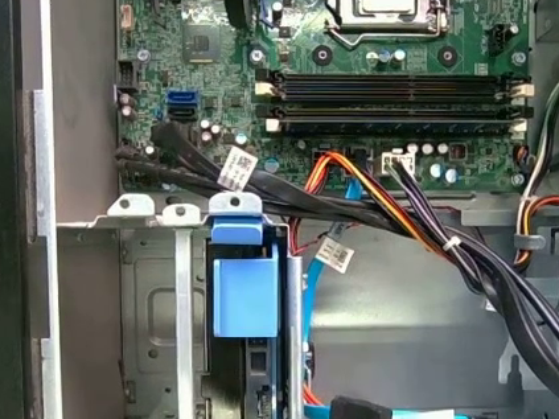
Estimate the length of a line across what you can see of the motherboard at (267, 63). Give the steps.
Actual size ≈ 24.2 cm
Edge pixels: (118, 63), (527, 63)
Size in the image = 527 - 118 = 409 px
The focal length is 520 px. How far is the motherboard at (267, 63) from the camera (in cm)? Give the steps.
Distance = focal length × actual size / size in the image = 520 × 24.2 / 409 = 30.8 cm
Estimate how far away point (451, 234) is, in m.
0.265
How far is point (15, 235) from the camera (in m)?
0.153
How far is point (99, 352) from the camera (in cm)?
27.5
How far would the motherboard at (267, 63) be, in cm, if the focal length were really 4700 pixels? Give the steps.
Distance = focal length × actual size / size in the image = 4700 × 24.2 / 409 = 278.1 cm
